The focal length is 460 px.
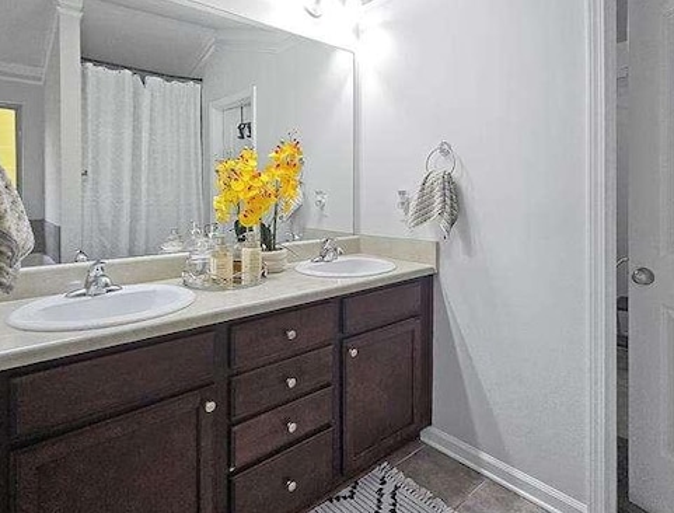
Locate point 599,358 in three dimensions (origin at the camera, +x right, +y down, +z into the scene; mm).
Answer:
(921, 356, 1542)

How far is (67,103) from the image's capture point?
1.68m

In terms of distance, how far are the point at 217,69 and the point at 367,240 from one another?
110cm

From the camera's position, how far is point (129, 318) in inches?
49.4

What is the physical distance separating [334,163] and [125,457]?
1.68m

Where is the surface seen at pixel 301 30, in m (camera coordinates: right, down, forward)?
(-0.17, -1.13, 2.27)

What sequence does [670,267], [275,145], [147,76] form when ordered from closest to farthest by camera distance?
[670,267], [147,76], [275,145]

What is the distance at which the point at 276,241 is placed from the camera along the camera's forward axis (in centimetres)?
223

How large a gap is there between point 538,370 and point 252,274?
3.89ft

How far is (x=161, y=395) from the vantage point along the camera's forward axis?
1.30m

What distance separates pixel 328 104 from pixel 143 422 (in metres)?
1.78

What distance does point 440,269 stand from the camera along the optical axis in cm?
212

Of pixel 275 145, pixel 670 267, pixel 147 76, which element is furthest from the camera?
pixel 275 145

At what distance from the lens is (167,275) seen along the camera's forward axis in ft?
6.13

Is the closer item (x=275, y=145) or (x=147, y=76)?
(x=147, y=76)

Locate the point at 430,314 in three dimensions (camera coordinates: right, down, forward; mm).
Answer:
(456, 278, 2171)

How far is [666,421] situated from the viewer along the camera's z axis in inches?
61.1

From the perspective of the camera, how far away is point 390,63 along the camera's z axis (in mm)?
2283

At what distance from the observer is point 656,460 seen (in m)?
1.59

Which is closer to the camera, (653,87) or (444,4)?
(653,87)

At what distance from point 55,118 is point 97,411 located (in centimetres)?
105

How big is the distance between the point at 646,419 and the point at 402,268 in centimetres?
110

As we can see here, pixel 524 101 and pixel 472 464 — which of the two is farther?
pixel 472 464
